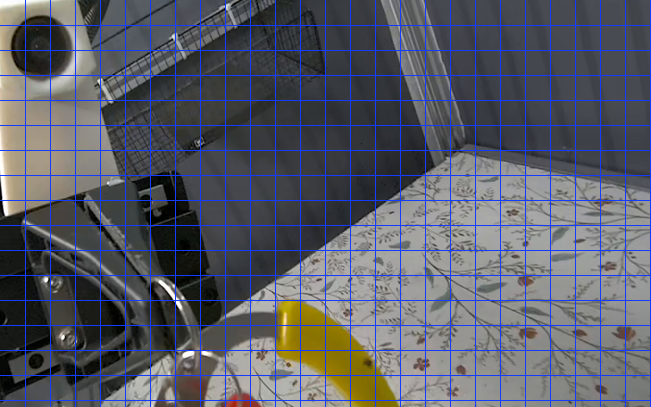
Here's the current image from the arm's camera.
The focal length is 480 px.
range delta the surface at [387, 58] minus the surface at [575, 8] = 8.6 in
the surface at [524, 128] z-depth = 33.1 in
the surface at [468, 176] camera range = 32.8 in
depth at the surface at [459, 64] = 34.2 in
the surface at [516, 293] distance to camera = 23.9 in
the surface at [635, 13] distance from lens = 24.4 in
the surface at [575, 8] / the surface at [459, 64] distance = 8.6 in
